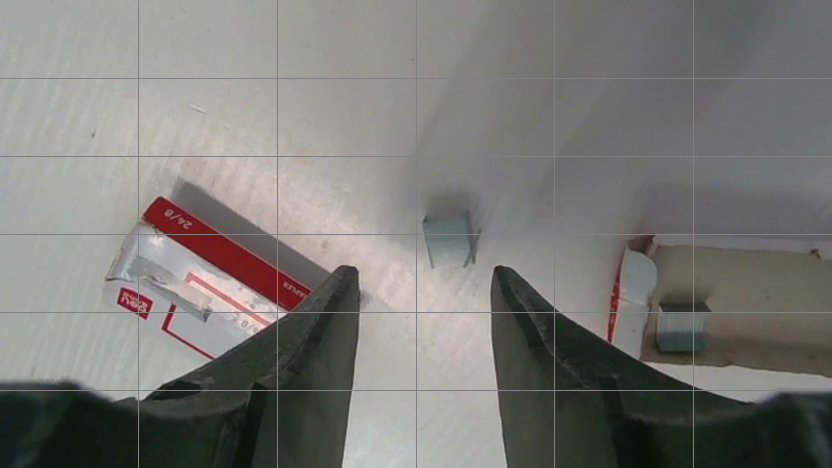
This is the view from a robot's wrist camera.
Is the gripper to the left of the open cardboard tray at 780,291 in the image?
yes
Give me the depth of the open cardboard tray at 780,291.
6.3 inches, roughly.
